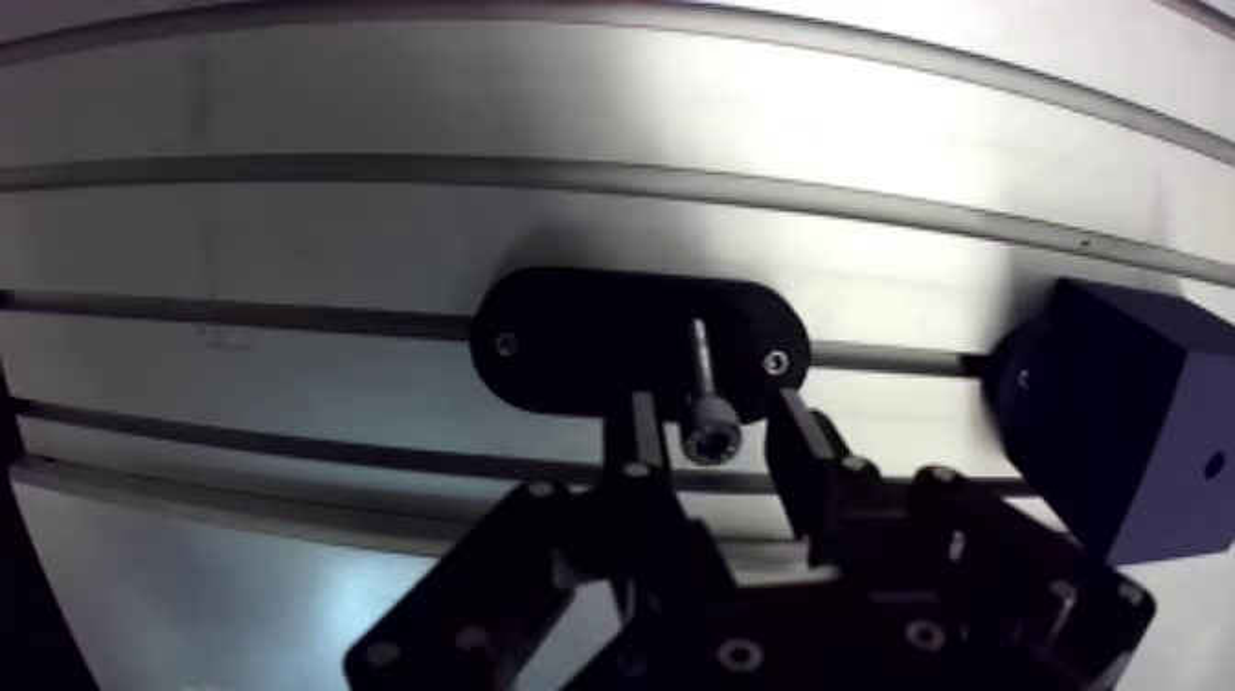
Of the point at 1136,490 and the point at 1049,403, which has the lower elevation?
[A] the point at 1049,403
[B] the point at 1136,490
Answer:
A
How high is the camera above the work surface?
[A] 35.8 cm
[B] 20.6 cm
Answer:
B
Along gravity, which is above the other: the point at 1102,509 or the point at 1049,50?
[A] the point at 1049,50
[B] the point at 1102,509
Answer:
B
